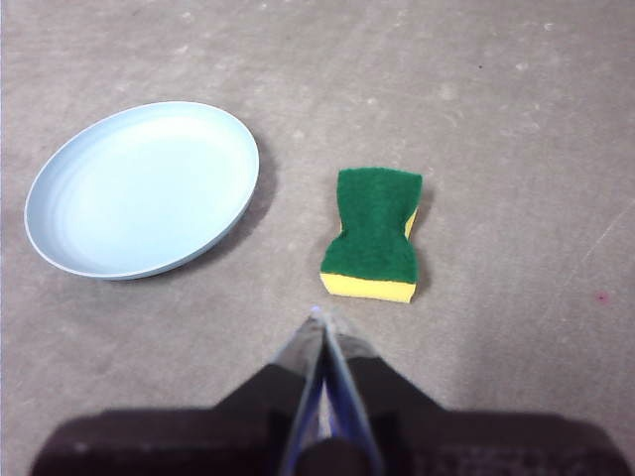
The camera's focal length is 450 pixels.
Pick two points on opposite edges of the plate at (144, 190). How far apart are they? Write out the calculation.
Physical size ≈ 19.6 cm
Edge pixels: (28, 237), (256, 146)
Size in the image = √((256 - 28)² + (237 - 146)²) = 245 px
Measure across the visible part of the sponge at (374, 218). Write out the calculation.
Physical size ≈ 10.2 cm
Edge pixels: (366, 297), (380, 167)
Size in the image = √((380 - 366)² + (297 - 167)²) = 131 px
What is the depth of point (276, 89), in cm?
48.6
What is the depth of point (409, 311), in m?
0.32
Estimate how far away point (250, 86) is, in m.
0.49
